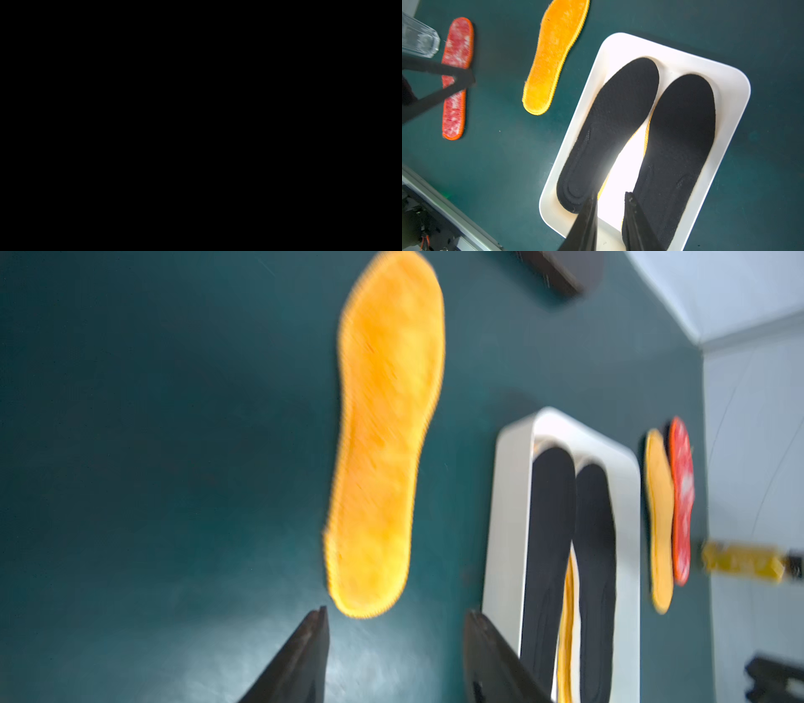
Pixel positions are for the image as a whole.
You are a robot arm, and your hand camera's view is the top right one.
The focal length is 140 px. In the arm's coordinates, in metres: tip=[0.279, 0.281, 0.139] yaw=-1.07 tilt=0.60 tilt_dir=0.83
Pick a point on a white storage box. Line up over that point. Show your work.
White storage box: at (732, 87)
Going straight down, the gripper lands at: (626, 167)
Gap right in the image: about 0.134 m
Gap up in the image: about 0.102 m
Image right, in the arm's axes = (cos(yaw), sin(yaw)) = (cos(-1.07), sin(-1.07)) = (0.480, -0.877)
Image up, in the arm's axes = (-sin(yaw), cos(yaw)) = (0.877, 0.480)
Move = gap right * image right + gap up * image up = 0.134 * (0.480, -0.877) + 0.102 * (0.877, 0.480) = (0.154, -0.069) m
Goal = tip + move = (0.279, 0.281) + (0.154, -0.069) = (0.433, 0.212) m
Distance to move = sqrt(0.154^2 + (-0.069)^2) = 0.169 m
Lined up already (within 0.02 m)? 0.169 >= 0.02, so no
